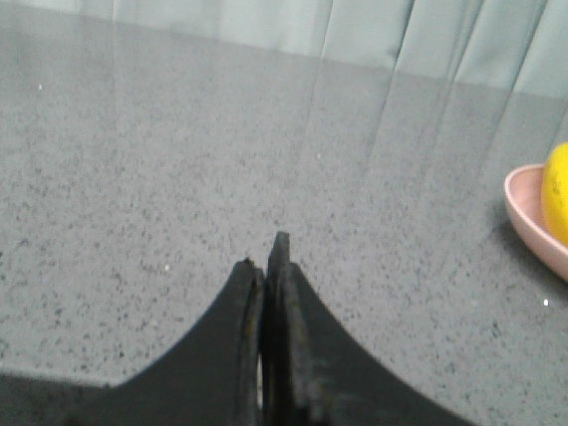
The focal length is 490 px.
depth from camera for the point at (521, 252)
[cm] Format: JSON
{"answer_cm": 31.6}
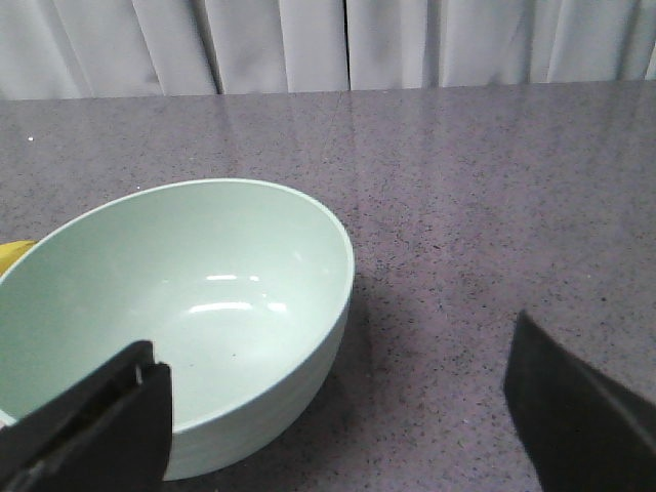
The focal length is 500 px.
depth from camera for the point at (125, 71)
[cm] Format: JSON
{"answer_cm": 75.2}
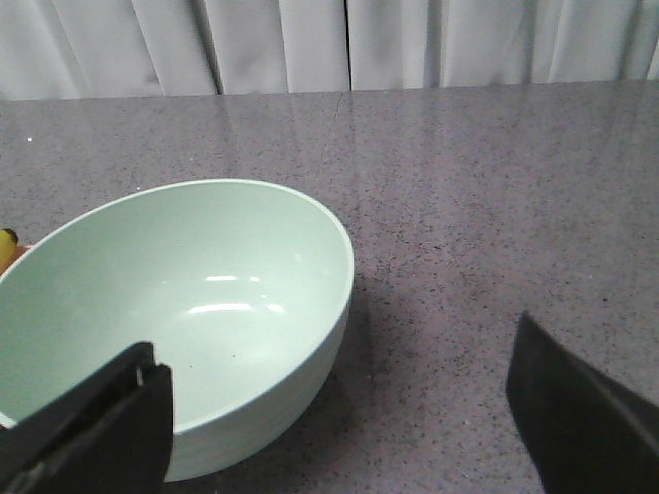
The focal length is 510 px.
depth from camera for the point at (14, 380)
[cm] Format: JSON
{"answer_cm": 25.8}
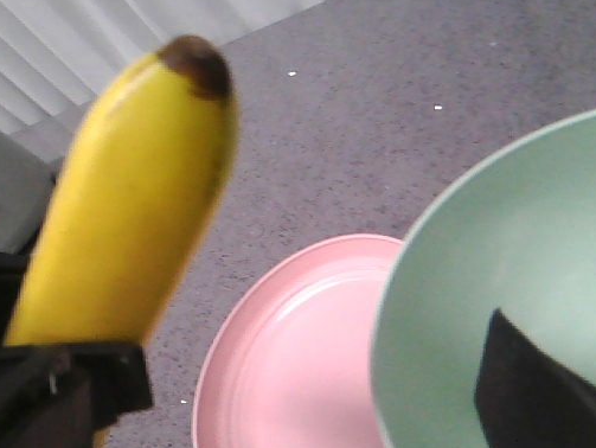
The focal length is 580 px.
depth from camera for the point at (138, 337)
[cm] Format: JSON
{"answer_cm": 15.4}
